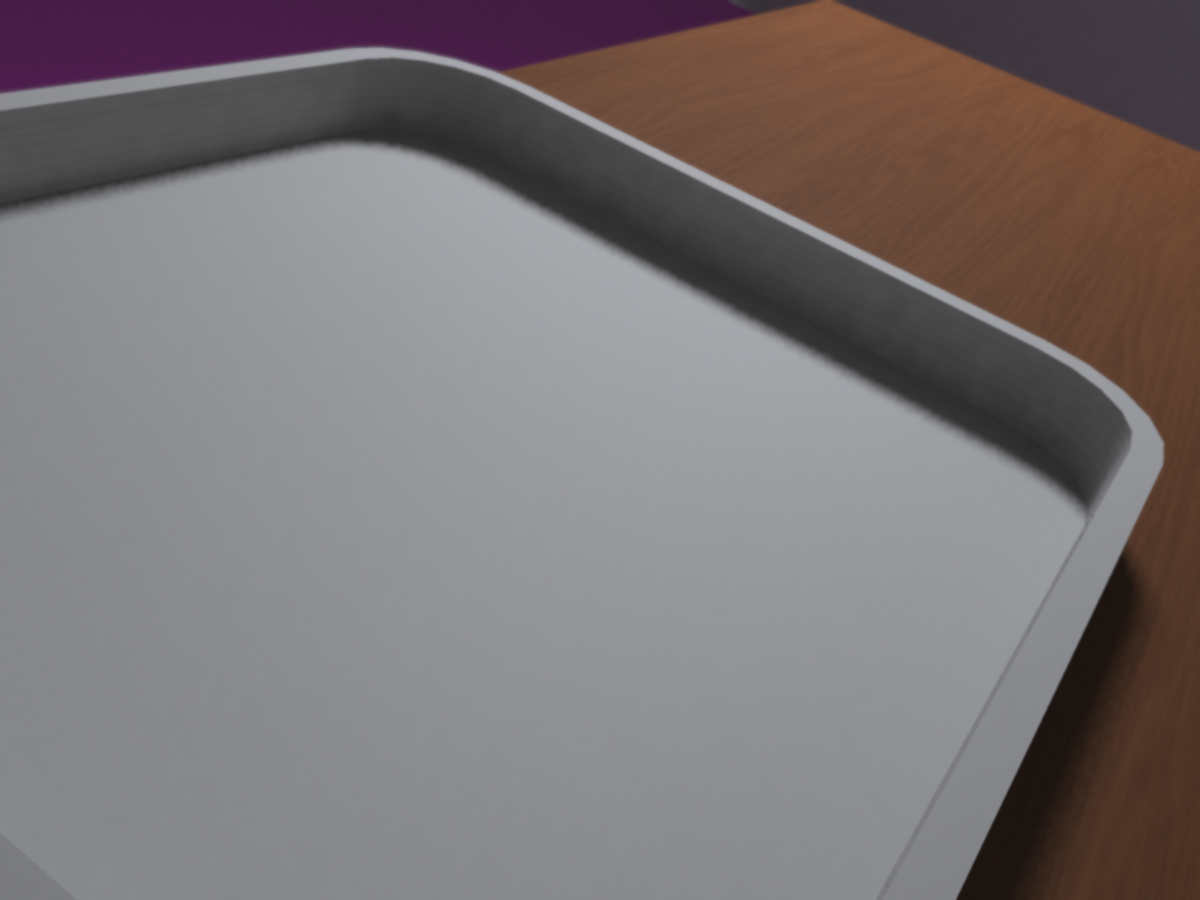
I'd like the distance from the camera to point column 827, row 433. 28.5 centimeters or so.
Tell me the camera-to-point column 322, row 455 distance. Roughly 22.5 centimeters from the viewpoint.
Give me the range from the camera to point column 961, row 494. The camera is 27.9 centimeters from point column 961, row 494.
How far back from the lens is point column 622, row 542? Maybe 22.9 centimeters.
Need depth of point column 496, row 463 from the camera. 23.9 centimeters.
